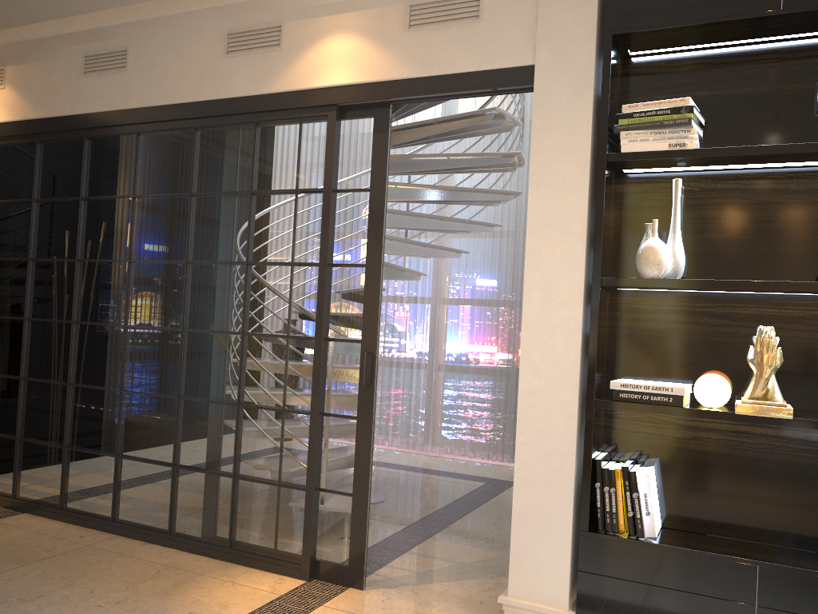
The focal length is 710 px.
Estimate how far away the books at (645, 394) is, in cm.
269.2
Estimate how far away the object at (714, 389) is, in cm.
258.6
